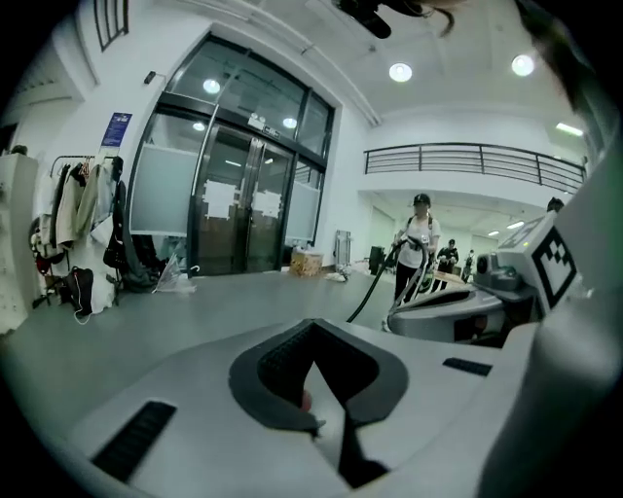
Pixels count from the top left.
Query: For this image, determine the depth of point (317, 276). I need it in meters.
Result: About 3.047 meters.
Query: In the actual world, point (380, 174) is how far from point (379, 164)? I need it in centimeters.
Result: About 36.0 centimeters.
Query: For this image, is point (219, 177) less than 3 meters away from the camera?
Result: Yes.
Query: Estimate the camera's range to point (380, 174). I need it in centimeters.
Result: About 345.6 centimeters.
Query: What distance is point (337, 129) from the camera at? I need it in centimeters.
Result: About 302.1 centimeters.
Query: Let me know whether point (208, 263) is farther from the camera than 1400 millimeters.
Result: Yes.
